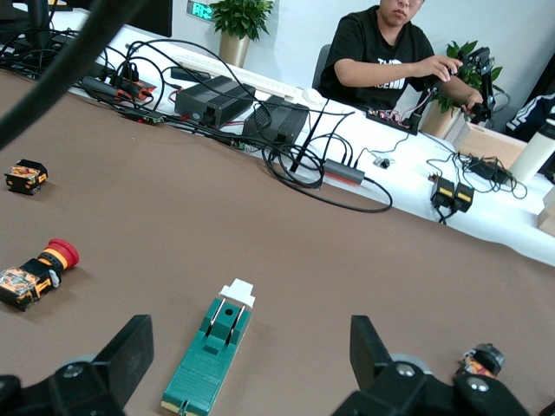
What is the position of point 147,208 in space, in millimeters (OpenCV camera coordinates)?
(-203, -5, 515)

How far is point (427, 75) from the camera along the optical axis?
1.262 metres

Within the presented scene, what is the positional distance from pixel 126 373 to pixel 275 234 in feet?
1.396

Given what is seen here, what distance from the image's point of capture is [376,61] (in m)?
1.382

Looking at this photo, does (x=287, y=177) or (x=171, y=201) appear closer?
(x=171, y=201)

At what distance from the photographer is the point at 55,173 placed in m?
0.522

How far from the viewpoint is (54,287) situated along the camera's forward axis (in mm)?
368

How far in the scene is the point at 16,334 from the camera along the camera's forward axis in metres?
0.320

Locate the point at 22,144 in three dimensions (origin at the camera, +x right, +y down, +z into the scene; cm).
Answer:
(-43.0, -11.3, 55.8)

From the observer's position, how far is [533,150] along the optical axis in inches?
40.06

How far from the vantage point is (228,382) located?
1.106 ft

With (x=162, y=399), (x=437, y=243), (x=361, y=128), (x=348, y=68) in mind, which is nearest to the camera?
(x=162, y=399)

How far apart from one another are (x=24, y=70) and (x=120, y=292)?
0.693 meters

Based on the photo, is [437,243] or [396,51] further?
[396,51]

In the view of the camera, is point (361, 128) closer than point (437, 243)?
No

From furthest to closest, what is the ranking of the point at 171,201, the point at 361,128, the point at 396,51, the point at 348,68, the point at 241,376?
the point at 396,51, the point at 348,68, the point at 361,128, the point at 171,201, the point at 241,376

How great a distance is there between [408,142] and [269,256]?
0.856m

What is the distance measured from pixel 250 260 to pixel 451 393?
0.397 meters

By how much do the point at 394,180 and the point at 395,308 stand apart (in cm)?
45.4

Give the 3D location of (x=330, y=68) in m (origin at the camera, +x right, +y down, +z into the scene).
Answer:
(0.210, -0.594, 1.381)

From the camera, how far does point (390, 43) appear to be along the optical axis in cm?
141.1

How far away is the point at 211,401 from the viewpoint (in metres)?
0.293

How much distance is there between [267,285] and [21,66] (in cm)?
79.2
